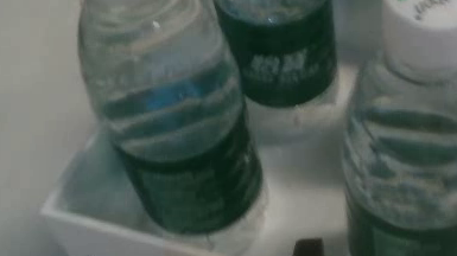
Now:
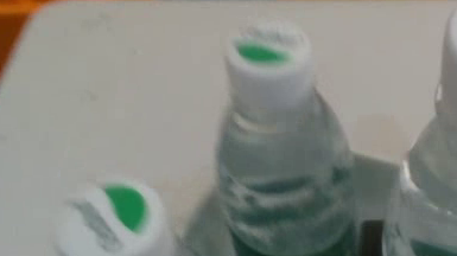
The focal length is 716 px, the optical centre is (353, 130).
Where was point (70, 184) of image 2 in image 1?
[59, 9]
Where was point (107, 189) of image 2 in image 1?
out of view
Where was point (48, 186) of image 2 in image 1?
[38, 11]
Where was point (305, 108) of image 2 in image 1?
out of view
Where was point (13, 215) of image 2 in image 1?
[7, 35]
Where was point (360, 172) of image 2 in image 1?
out of view
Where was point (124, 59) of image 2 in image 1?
out of view
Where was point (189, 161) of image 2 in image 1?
out of view
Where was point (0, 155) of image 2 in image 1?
out of view
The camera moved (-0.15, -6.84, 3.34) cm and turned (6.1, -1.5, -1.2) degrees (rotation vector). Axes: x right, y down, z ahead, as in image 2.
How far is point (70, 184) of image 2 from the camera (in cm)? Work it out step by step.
In image 1: (59, 9)
Lens distortion: small
Without the rotation = (59, 9) rotated by (-6.1, 1.5, 1.2) degrees = (86, 81)
Disparity in y = 81 - 184 = -103 px
Pixels from centre = 81 - 130 = -49 px
Depth = (focal length × move down - pixels from centre × move ahead) / disparity = (716 × (-6.84) - (-49) × 3.34) / (-103) = (-4897.44 - (-163.66)) / (-103) = -4733.78 / (-103) = 46.0 cm
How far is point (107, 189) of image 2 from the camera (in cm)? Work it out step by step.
In image 1: out of view, so can't triangulate
Depth by eye ≈ 21.9 cm
